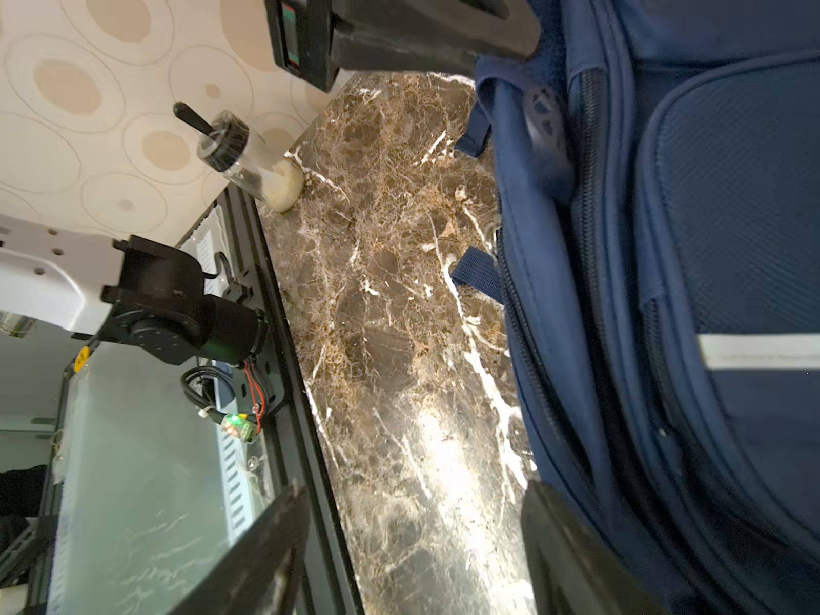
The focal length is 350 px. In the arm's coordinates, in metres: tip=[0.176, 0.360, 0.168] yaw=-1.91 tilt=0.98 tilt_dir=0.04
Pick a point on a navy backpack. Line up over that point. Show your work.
Navy backpack: at (700, 267)
Going straight down, the gripper lands at: (538, 485)
Error right in the image ≈ 0.084 m
Error up in the image ≈ 0.065 m
Image right, in the arm's axes = (cos(yaw), sin(yaw)) = (cos(-1.91), sin(-1.91)) = (-0.333, -0.943)
Image up, in the arm's axes = (-sin(yaw), cos(yaw)) = (0.943, -0.333)
Move = error right × image right + error up × image up = 0.084 × (-0.333, -0.943) + 0.065 × (0.943, -0.333) = (0.033, -0.101) m
Target = tip + move = (0.176, 0.360) + (0.033, -0.101) = (0.209, 0.259) m
Length of the move = √(0.033² + (-0.101)²) = 0.106 m
Lined up before the move (within 0.02 m)? 0.106 ≥ 0.02, so no
